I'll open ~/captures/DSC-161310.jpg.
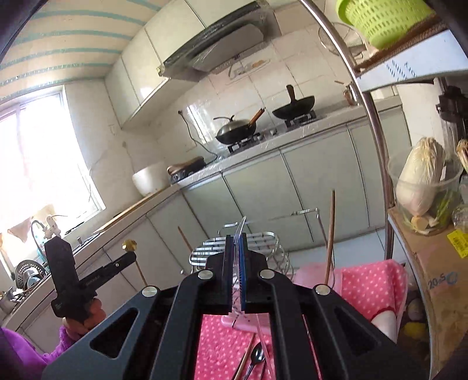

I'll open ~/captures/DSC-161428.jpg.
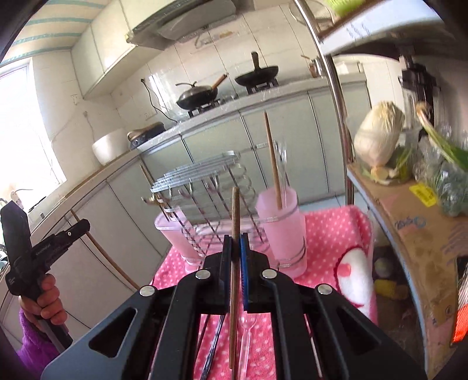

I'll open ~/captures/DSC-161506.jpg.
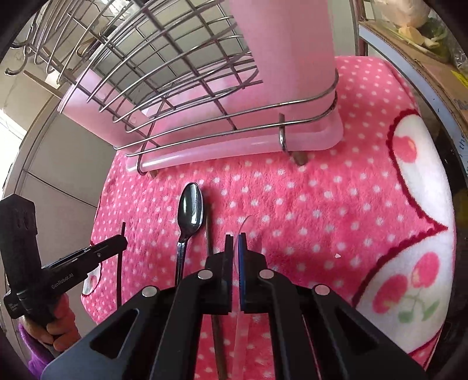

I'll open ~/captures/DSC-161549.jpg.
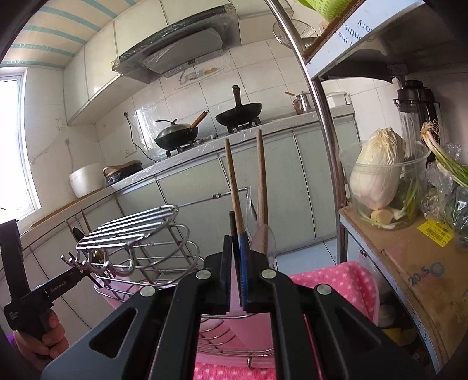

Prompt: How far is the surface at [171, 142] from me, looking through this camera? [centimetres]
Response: 112.7 cm

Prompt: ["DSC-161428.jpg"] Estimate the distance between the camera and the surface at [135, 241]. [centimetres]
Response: 98.2 cm

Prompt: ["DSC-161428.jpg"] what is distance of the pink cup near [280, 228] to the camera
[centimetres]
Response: 24.1 cm

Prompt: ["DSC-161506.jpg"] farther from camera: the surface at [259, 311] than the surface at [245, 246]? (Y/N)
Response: N

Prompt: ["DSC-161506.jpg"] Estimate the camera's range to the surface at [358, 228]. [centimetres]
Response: 11.3 cm

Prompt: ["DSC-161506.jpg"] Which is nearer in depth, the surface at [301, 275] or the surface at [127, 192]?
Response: the surface at [301, 275]

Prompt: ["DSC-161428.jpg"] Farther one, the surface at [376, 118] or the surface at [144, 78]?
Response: the surface at [144, 78]

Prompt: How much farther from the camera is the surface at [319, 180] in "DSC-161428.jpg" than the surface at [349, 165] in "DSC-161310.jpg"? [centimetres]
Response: 24.7 cm

